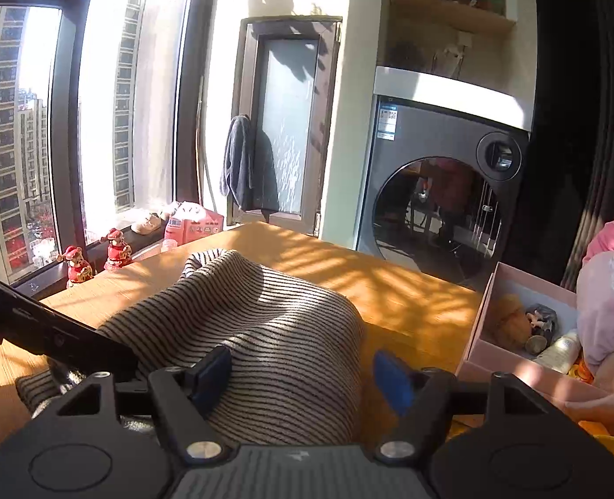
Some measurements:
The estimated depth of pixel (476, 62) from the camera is 153.2 centimeters.
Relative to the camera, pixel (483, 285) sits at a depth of 123.9 centimeters.
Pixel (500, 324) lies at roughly 29.9 centimeters from the camera.
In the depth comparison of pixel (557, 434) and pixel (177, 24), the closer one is pixel (557, 434).
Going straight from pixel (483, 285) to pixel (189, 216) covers 120.3 centimeters.
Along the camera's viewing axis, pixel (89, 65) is 81.2 centimeters out.
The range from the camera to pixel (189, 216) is 113.3 centimeters.
